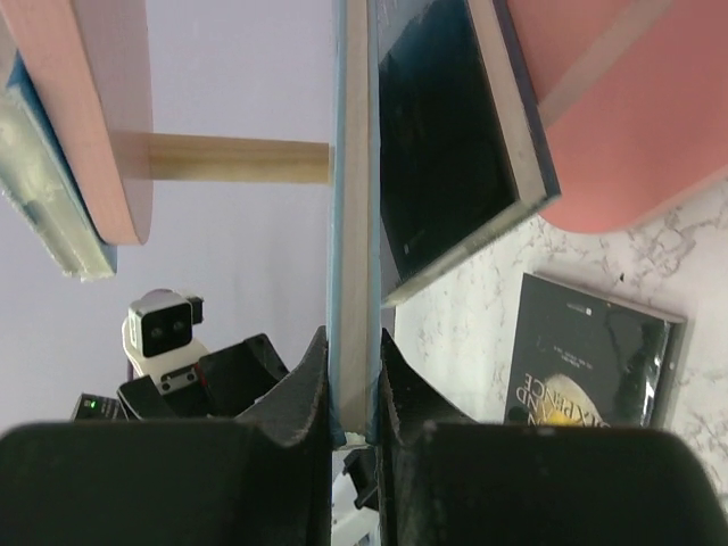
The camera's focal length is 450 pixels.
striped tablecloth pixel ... not in this picture
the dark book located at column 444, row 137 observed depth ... 19 centimetres
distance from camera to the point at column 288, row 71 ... 69 centimetres
